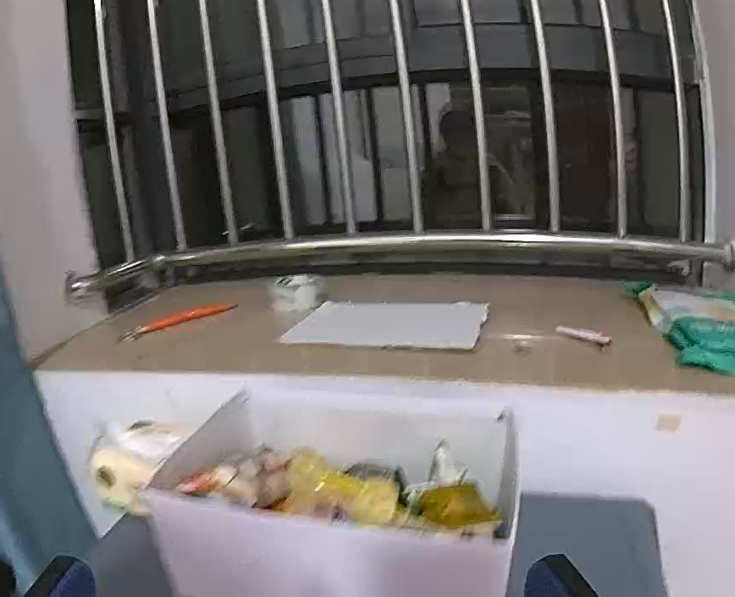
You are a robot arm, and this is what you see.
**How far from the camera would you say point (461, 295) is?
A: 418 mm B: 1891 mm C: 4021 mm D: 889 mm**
D

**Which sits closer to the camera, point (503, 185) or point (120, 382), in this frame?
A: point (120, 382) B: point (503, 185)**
A

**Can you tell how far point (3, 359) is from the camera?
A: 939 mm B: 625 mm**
B

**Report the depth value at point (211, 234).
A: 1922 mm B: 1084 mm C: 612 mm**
B

